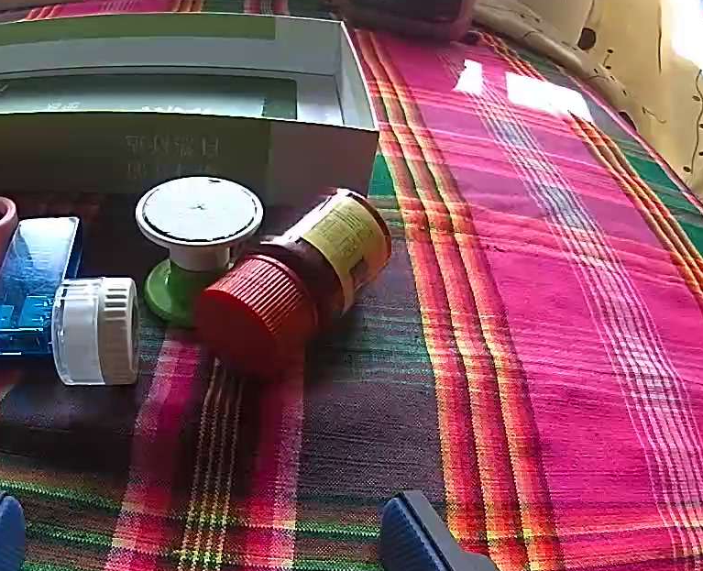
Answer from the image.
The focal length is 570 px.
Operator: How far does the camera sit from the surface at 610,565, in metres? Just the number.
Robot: 0.123
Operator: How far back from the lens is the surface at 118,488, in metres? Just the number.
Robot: 0.114
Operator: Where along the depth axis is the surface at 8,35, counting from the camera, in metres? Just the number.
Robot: 0.275
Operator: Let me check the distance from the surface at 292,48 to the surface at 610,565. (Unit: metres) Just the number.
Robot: 0.293
